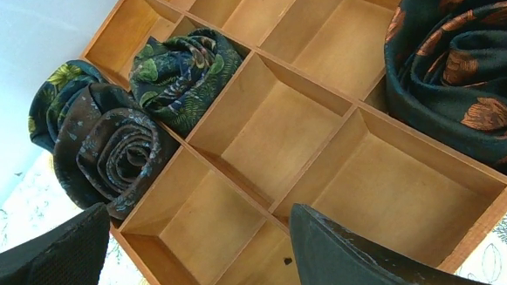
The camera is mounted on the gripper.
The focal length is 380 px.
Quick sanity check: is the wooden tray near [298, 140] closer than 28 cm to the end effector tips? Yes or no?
Yes.
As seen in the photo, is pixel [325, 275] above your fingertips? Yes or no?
No.
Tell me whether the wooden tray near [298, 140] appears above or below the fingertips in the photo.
Above.
